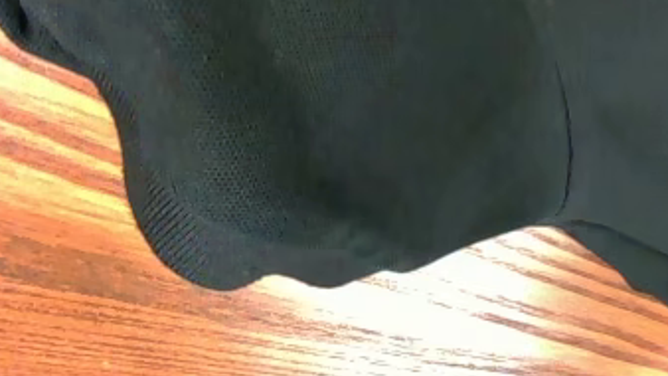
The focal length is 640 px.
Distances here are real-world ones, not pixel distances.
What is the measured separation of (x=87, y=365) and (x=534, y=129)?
0.149 metres

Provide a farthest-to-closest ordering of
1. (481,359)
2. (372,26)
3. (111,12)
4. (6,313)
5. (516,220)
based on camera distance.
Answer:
(481,359), (516,220), (6,313), (372,26), (111,12)

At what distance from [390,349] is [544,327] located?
2.55 inches

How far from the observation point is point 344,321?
213mm

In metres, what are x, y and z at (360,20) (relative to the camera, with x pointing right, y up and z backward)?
(0.007, 0.039, -0.151)

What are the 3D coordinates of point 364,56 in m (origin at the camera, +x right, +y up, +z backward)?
(0.008, 0.032, -0.156)

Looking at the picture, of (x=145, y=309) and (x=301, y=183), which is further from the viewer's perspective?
(x=145, y=309)

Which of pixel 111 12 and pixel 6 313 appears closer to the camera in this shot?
pixel 111 12

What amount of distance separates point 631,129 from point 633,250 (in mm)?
57

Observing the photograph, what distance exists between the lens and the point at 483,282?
221 mm

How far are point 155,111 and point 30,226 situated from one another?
0.168 feet

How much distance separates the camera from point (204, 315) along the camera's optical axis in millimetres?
196

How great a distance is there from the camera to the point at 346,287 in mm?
206

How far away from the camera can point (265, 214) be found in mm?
154

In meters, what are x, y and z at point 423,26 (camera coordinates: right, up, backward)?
(0.023, 0.040, -0.158)

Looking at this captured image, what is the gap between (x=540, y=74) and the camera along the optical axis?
0.592 ft

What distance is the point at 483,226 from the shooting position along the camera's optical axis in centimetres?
19.6

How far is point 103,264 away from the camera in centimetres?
17.8

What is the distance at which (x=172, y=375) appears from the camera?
20.4 cm

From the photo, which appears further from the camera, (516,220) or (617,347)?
(617,347)

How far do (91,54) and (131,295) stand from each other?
7.4cm

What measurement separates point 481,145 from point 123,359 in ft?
0.403

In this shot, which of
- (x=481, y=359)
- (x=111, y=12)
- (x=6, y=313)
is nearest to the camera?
(x=111, y=12)
